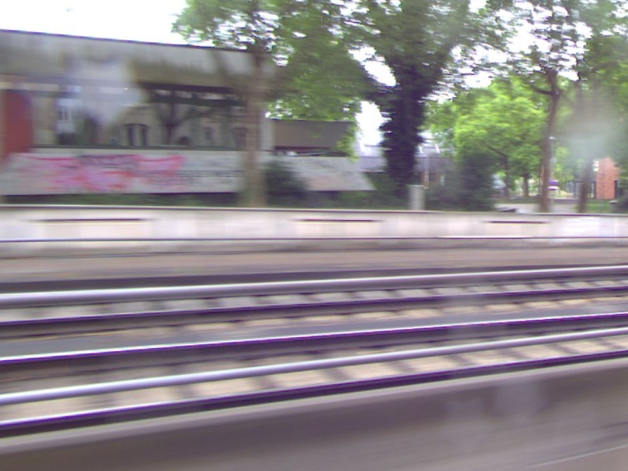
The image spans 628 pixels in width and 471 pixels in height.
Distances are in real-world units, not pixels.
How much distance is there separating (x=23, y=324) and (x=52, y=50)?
56.1 ft

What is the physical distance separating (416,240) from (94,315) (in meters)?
5.23

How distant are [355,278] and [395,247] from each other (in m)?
3.13

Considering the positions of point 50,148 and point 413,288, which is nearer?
point 413,288

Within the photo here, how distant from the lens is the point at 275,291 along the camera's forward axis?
10300mm

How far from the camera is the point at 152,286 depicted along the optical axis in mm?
10238

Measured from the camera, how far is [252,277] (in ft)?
35.2

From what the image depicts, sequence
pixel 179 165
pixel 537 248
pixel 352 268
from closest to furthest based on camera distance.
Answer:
1. pixel 352 268
2. pixel 537 248
3. pixel 179 165

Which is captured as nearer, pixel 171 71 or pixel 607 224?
pixel 607 224

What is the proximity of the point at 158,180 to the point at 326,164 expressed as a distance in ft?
19.0

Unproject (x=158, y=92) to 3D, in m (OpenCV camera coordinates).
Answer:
(-6.11, -5.56, 29.81)

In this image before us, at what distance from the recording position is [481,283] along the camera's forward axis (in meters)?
11.3

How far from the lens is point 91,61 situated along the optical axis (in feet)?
79.7

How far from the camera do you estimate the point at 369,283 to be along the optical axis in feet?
36.9

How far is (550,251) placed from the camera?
566 inches

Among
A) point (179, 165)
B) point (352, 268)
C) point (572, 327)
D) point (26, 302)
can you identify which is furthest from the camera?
point (179, 165)

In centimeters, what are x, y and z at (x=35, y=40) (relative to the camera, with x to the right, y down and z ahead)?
(-856, -594, 2402)

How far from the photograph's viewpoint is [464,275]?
11811 mm

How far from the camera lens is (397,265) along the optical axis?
1206 centimetres

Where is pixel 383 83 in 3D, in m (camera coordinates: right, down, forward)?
(3.27, -6.90, 32.79)

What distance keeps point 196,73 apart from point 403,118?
423 inches

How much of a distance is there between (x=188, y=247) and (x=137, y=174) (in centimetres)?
1167

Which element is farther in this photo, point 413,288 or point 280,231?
point 280,231
